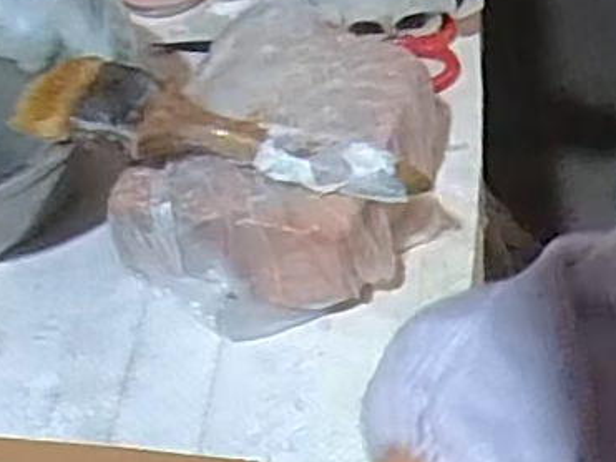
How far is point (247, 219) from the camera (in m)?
0.448
